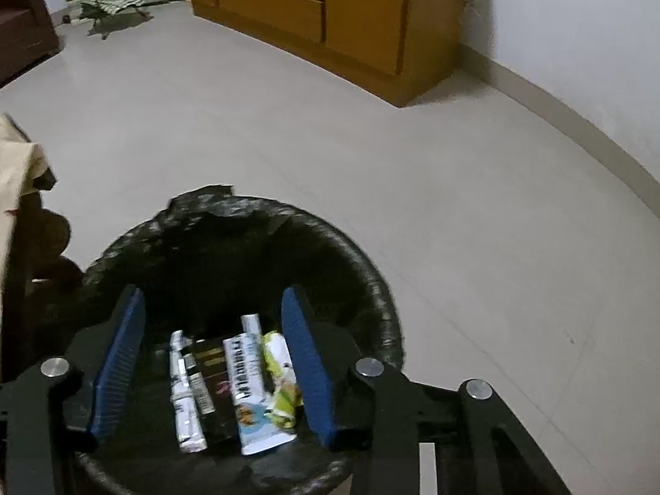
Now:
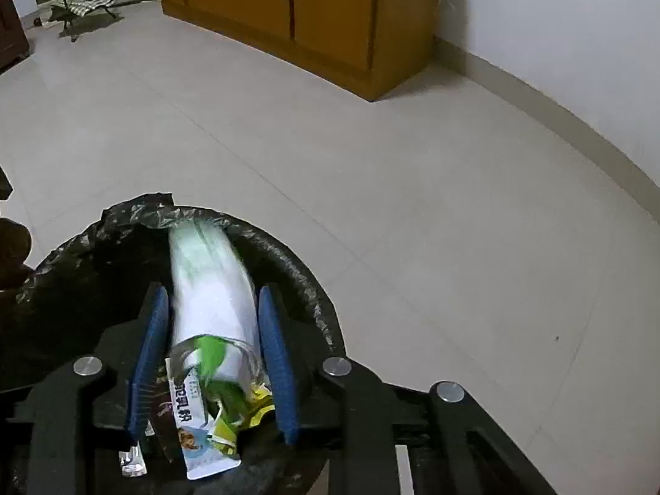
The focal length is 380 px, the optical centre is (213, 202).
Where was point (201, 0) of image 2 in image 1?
[231, 2]
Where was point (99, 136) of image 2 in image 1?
[132, 132]
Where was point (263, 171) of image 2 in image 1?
[294, 171]
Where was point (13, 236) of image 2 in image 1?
[53, 227]
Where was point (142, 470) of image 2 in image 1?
[201, 446]
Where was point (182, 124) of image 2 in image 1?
[215, 124]
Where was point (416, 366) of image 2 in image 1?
[435, 361]
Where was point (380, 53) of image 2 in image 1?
[408, 59]
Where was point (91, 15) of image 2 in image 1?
[122, 13]
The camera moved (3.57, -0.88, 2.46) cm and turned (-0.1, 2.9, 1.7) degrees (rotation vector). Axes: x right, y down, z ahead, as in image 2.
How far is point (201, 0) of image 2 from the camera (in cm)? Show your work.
In image 1: (231, 2)
Lens distortion: too large to triangulate
Depth by eye ≈ 159.3 cm
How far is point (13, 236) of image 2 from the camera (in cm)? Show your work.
In image 1: (53, 227)
Lens distortion: too large to triangulate
Depth by eye ≈ 61.2 cm
